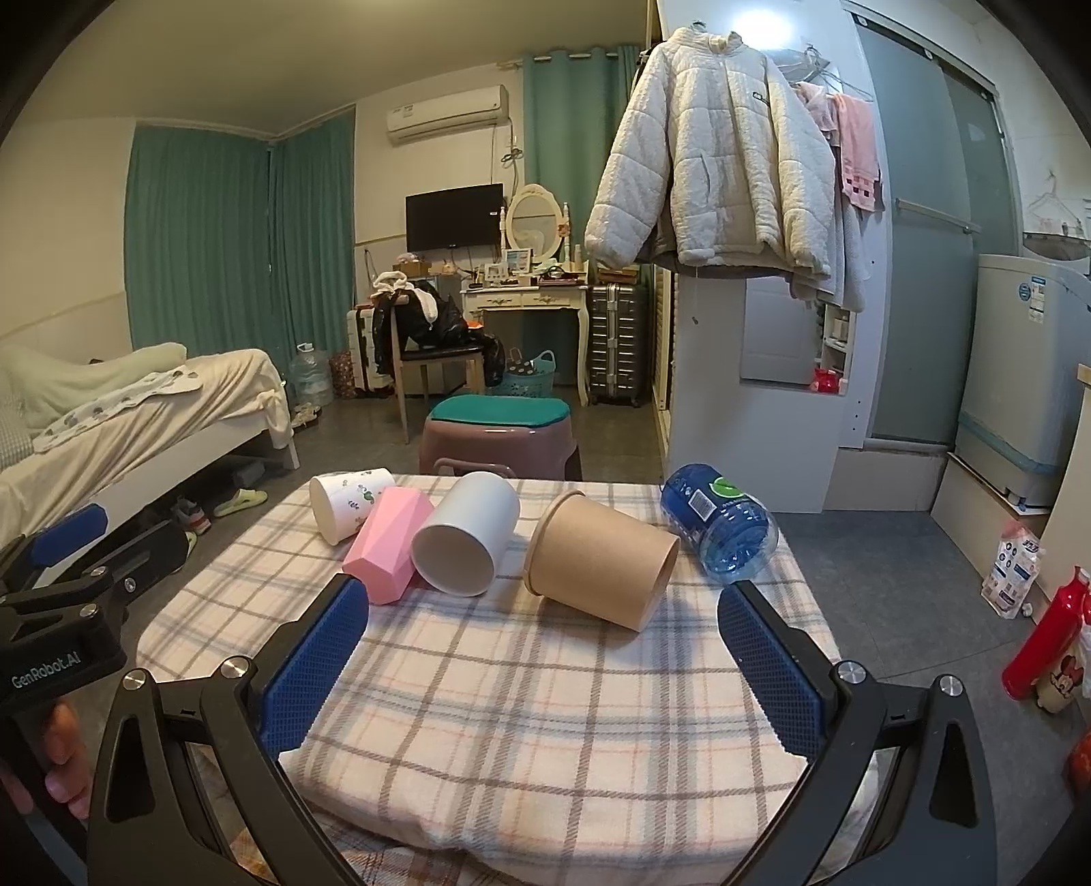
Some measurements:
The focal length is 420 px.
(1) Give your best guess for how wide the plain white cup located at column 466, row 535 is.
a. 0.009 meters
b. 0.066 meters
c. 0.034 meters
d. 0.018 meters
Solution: b
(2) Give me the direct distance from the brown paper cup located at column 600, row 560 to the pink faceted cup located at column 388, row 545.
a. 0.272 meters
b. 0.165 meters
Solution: b
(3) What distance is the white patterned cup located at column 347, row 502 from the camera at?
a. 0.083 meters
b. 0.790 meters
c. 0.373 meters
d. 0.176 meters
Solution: c
